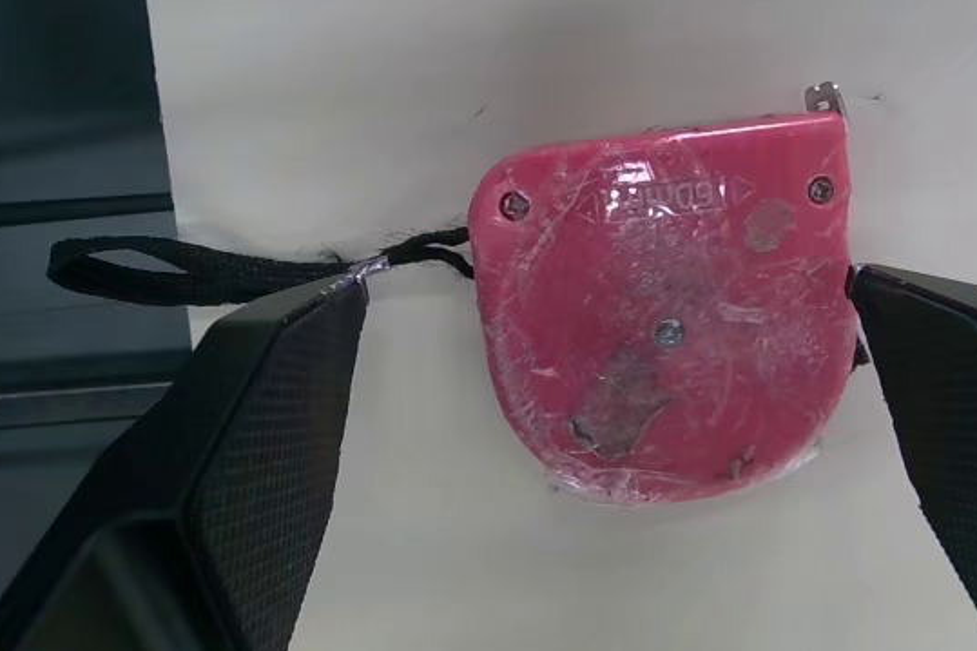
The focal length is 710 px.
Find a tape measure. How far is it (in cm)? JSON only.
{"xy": [664, 307], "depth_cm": 9.7}
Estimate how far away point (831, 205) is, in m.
0.100
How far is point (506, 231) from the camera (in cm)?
10.6
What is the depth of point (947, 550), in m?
0.080
